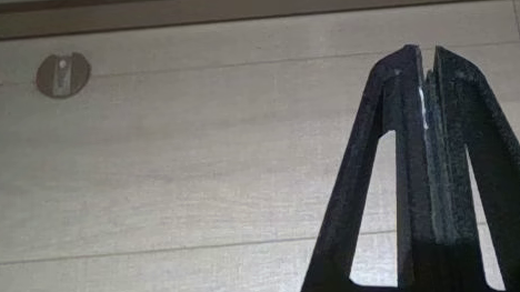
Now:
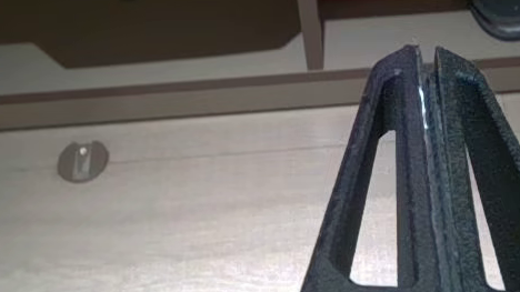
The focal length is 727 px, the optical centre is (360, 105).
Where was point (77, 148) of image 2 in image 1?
[56, 60]
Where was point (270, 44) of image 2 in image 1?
out of view
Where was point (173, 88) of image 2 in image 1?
out of view
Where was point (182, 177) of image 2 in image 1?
[170, 91]
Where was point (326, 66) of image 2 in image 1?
out of view
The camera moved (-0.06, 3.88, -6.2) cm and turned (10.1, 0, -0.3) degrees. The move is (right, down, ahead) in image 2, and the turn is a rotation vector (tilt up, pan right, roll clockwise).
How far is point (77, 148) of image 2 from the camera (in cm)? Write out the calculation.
In image 1: (56, 60)
Lens distortion: small
Corrected for the turn = (56, 60) rotated by (-10.1, 0, 0.3) degrees = (55, 187)
Shift in y = 187 - 148 = 39 px
Pixels from centre = 187 - 105 = 82 px
Depth = (focal length * move down - pixels from centre * move ahead) / shift = (727 * 3.88 - 82 * (-6.2)) / 39 = (2820.76 - (-508.4)) / 39 = 3329.16 / 39 = 85.4 cm
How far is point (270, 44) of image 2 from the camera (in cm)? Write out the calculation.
In image 1: out of view, so can't triangulate
Depth ~ 83.6 cm
